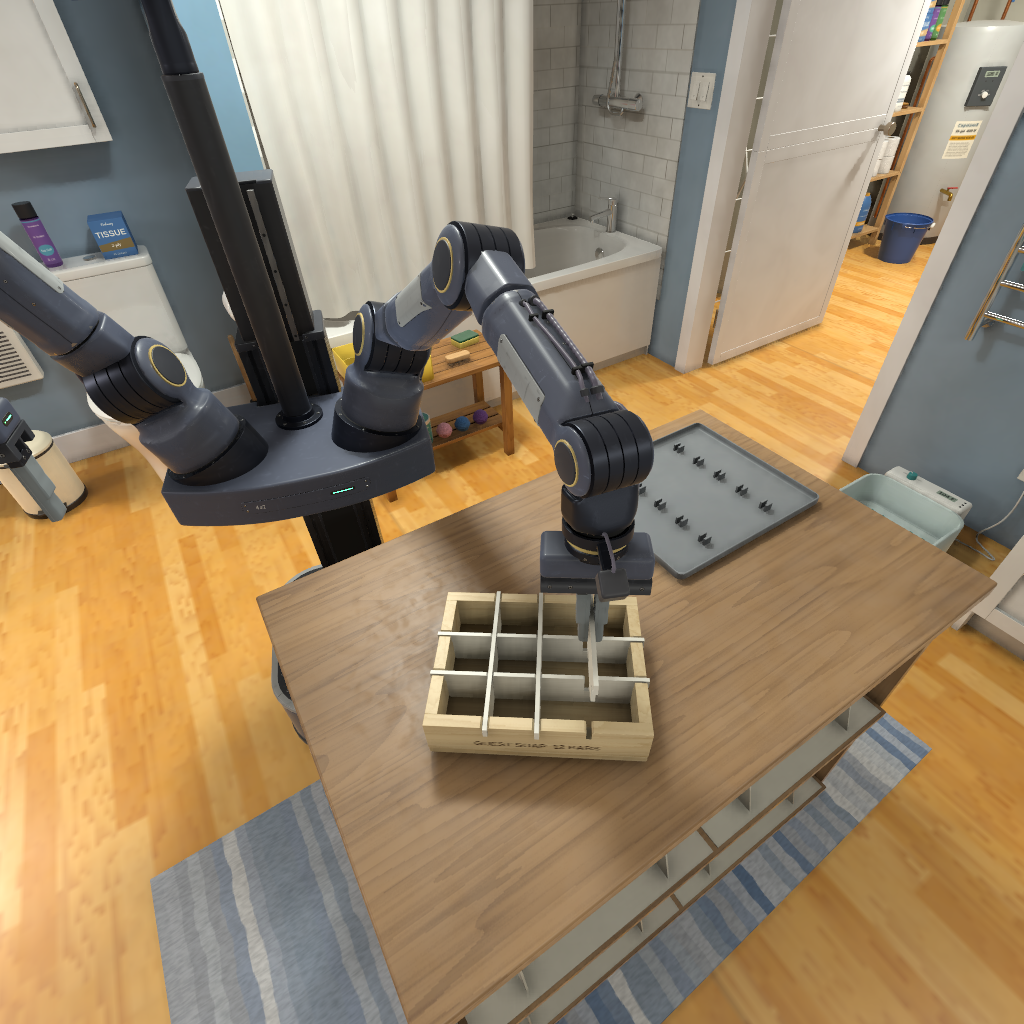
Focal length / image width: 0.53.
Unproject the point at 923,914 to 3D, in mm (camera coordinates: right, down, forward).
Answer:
(847, 829, 1161)

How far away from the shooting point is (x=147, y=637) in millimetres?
1761

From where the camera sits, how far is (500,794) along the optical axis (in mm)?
619

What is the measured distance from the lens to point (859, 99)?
95.17 inches

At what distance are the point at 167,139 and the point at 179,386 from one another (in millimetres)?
1823

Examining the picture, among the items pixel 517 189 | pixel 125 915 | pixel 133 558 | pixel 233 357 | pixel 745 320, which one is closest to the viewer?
pixel 125 915

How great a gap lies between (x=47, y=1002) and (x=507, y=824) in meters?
1.22

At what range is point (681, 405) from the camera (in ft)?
8.70

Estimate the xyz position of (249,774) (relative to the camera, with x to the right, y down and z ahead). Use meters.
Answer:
(-0.665, 0.665, 1.429)

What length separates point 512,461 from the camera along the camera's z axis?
2.37 m

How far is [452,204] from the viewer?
2.10 metres

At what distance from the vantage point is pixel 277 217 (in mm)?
955

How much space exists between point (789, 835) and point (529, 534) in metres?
0.98

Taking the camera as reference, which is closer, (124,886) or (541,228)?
(124,886)

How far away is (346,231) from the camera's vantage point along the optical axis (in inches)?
76.29

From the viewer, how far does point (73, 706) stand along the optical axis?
159.1 cm

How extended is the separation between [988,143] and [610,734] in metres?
1.98

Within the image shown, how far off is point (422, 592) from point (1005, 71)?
502.0 cm

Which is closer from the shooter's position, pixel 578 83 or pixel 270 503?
pixel 270 503

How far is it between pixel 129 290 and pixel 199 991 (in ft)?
7.16

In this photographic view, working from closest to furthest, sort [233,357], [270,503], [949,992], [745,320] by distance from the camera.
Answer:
[270,503]
[949,992]
[233,357]
[745,320]

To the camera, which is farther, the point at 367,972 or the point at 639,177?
the point at 639,177

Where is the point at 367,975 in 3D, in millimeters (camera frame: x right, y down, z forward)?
(-286, 919, 1118)
